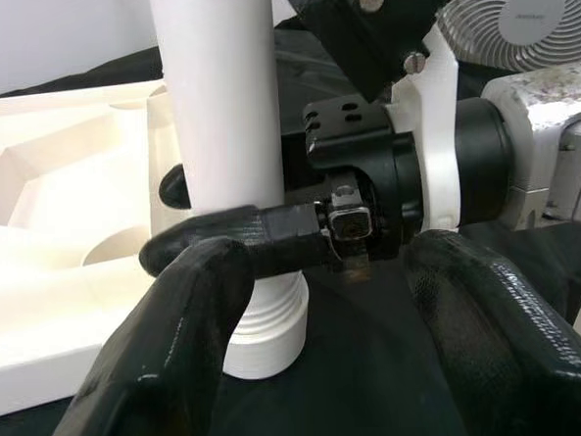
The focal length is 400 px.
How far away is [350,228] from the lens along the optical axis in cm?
12.7

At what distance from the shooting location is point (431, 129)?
12.6cm

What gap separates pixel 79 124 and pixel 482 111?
355 millimetres

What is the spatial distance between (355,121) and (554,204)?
0.246 ft

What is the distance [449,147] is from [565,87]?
4.1 centimetres

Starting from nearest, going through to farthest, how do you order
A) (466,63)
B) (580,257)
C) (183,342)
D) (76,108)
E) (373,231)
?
1. (183,342)
2. (373,231)
3. (580,257)
4. (76,108)
5. (466,63)

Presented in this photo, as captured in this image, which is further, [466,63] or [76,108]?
[466,63]

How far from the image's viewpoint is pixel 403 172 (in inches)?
5.18

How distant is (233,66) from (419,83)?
0.058m

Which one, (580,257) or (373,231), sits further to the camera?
(580,257)

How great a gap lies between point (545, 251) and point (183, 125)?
0.256 m

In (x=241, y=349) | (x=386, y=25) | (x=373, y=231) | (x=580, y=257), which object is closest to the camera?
(x=386, y=25)

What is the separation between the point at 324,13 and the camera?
101mm

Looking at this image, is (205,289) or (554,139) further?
(554,139)

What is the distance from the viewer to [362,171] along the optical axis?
13.4cm

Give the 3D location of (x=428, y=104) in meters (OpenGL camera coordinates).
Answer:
(0.043, 0.035, -0.122)

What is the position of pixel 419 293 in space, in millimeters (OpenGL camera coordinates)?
(31, -18, -96)

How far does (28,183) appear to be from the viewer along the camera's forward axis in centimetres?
30.8

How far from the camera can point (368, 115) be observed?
0.464 feet

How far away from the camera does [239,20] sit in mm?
122

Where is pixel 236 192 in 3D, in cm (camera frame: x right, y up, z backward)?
(-1.9, 0.9, -14.4)

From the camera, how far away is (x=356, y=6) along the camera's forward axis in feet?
0.323
